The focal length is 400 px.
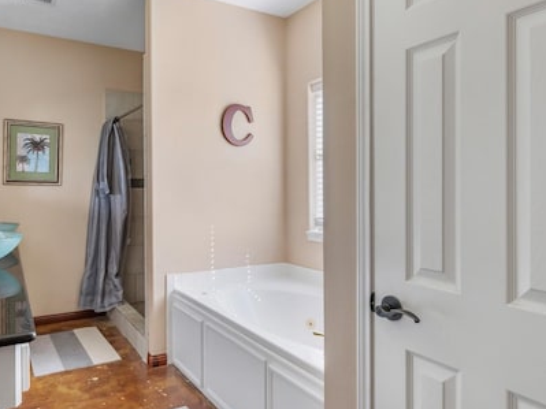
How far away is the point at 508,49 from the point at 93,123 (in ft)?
11.6

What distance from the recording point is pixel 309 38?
303 cm

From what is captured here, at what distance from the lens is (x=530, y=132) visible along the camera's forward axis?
92cm

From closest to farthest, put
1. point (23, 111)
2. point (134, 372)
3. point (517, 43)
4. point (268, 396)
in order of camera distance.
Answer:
point (517, 43), point (268, 396), point (134, 372), point (23, 111)

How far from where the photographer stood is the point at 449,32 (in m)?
1.05

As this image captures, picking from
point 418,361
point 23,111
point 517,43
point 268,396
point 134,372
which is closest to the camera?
point 517,43

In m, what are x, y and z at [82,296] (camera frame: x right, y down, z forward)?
(-1.76, 0.84, 3.52)

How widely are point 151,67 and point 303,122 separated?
3.95ft

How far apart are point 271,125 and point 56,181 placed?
6.70 ft

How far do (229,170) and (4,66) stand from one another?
221 centimetres

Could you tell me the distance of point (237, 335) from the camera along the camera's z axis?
2.06 meters

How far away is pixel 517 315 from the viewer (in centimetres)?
95

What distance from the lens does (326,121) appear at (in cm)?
138

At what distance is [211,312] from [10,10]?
278 centimetres

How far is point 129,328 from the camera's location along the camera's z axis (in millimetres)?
3114

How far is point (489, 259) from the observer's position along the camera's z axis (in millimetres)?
991

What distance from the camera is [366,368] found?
4.14ft

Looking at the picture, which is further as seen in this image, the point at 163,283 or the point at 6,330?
the point at 163,283

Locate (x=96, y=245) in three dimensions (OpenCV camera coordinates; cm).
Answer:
(-161, 37, 348)

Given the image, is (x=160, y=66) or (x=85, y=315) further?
(x=85, y=315)

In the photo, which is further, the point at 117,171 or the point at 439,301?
the point at 117,171

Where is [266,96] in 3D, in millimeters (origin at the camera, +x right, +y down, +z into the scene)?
(-69, -865, 3165)

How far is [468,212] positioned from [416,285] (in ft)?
0.80
